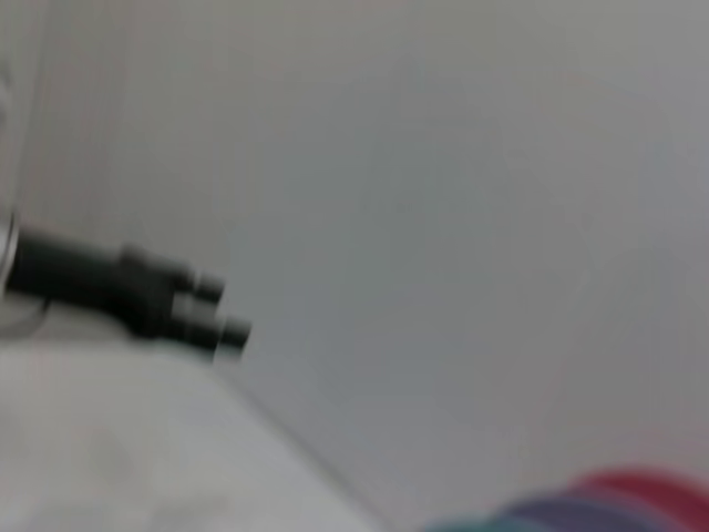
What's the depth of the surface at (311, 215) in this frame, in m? Approximately 0.709 m
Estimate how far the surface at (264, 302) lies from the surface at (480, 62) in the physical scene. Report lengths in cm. Approximately 36.9 cm
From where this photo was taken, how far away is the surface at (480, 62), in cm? Approximately 53.9 cm
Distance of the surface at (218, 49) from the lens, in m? Approximately 0.842 m
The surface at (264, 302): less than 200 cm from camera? Yes
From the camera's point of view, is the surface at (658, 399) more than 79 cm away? No
